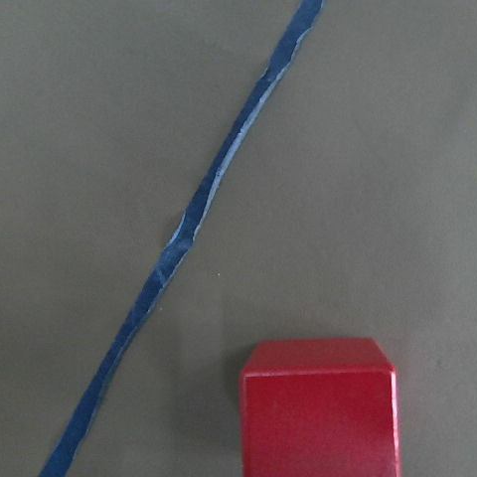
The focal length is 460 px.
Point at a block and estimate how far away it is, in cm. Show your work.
Pixel: (317, 397)
Edge pixels: (240, 411), (396, 406)
Apparent span = √((396 − 240)² + (411 − 406)²) = 156 px
True span ≈ 5.0 cm
Distance = focal length × true span ÷ apparent span = 460 × 5.0 ÷ 156 = 14.7 cm
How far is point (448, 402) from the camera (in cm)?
19.6
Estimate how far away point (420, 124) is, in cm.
20.0
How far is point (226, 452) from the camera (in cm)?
19.8
